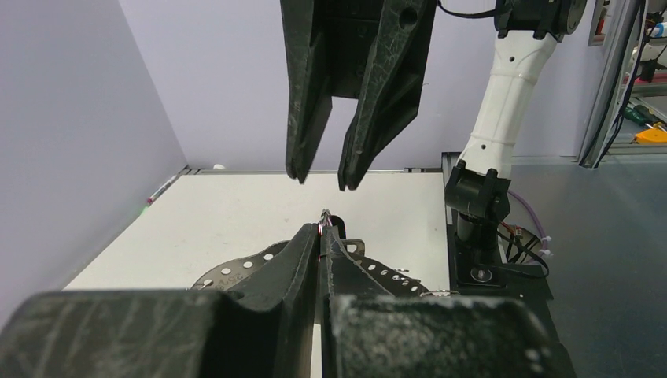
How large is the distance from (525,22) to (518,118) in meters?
0.120

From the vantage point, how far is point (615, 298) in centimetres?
46.4

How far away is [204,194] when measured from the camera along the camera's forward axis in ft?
2.831

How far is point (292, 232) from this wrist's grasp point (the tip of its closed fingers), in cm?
54.3

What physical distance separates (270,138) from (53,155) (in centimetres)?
46.7

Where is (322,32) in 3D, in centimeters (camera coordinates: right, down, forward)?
(-0.5, -7.9, 16.8)

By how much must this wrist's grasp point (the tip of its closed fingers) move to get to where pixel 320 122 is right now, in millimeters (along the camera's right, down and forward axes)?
(-1, -55, 33)

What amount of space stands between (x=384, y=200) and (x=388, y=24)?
1.945 ft

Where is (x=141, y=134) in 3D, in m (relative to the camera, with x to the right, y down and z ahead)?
(-0.491, -0.153, 0.876)

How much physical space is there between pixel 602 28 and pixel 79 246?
44.04 inches

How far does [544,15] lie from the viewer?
410 mm

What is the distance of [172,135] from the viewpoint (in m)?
0.986

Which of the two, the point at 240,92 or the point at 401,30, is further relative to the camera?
the point at 240,92

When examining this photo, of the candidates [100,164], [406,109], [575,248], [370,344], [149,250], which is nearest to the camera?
[370,344]

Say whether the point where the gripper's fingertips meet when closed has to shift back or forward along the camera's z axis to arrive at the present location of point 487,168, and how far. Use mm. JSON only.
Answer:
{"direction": "forward", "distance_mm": 326}

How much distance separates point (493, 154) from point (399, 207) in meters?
0.262

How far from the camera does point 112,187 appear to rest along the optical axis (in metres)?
0.796

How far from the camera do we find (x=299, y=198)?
787 mm

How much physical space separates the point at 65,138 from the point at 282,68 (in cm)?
47.9

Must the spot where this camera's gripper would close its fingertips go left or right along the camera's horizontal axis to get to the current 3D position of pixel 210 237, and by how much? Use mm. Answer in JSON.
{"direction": "left", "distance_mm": 249}

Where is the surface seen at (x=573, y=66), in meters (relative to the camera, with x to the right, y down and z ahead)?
(0.473, -0.248, 0.659)

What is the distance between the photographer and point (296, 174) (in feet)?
0.549

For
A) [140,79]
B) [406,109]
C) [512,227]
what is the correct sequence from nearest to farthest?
[406,109] → [512,227] → [140,79]

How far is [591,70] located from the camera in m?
0.654

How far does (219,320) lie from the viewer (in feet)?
0.120

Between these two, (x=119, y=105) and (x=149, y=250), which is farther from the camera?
(x=119, y=105)

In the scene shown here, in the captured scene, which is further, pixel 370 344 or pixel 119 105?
pixel 119 105
